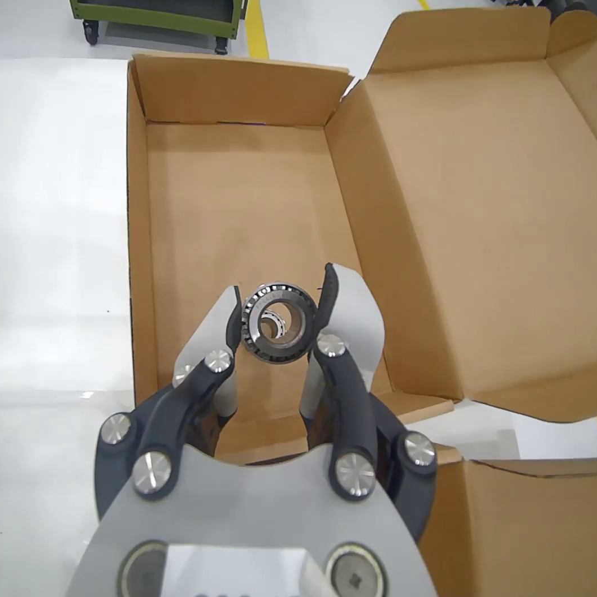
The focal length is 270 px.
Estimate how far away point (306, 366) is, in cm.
22.9
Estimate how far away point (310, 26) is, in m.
1.316
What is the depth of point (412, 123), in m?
0.237
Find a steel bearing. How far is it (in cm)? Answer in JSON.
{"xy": [288, 347], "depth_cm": 12.2}
